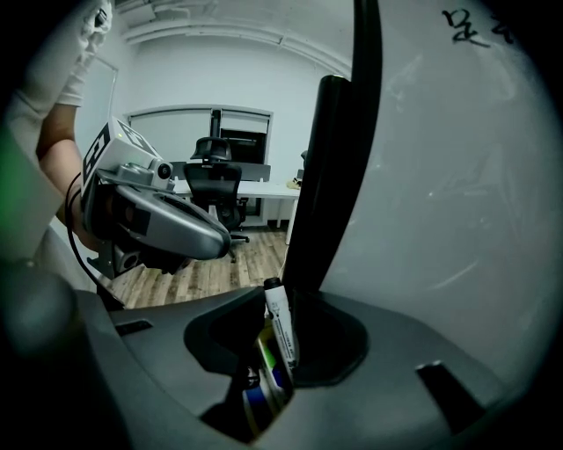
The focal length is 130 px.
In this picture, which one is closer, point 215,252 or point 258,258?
point 215,252

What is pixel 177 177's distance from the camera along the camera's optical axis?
151.3cm

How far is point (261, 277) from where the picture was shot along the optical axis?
1.32 meters

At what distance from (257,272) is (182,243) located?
4.570ft

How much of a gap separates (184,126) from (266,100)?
122.3cm

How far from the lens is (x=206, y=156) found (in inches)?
35.00

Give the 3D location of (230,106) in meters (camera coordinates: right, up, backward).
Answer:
(-0.704, 1.626, -1.445)

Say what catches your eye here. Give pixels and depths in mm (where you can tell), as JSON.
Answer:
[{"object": "marker", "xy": [278, 326], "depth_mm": 96}, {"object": "whiteboard", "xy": [457, 177]}]

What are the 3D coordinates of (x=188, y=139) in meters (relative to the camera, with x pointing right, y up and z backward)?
(-1.323, 1.198, -1.492)

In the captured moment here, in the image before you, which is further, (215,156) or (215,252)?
(215,156)

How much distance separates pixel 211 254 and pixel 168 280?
4.969ft

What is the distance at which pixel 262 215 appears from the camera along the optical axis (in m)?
2.23

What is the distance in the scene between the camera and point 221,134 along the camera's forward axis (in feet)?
5.47

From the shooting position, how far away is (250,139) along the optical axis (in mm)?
1850

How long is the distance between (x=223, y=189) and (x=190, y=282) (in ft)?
3.14

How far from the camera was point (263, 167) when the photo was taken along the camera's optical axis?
6.025ft

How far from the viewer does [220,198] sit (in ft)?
3.90

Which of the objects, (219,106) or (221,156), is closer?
(221,156)
